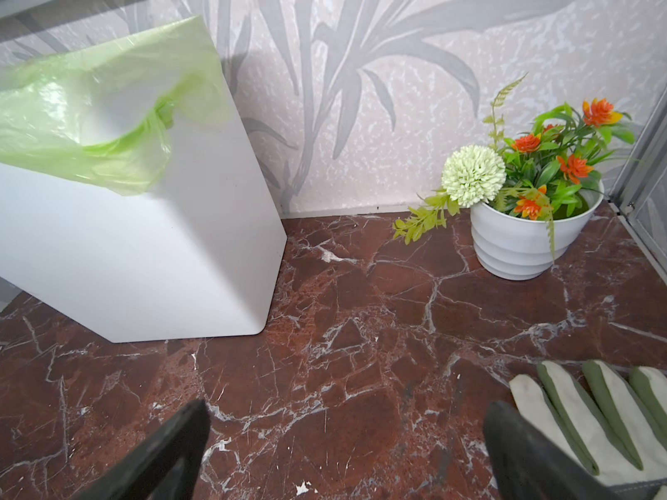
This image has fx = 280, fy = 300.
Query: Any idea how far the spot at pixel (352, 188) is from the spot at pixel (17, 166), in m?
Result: About 0.441m.
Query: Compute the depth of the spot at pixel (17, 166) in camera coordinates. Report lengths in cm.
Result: About 21.6cm.
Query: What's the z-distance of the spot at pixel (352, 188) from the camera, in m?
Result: About 0.558m.
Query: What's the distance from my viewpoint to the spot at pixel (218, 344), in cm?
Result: About 41.4cm.
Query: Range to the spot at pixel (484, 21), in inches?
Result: About 14.0in.
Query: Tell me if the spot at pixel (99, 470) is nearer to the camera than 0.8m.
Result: Yes.
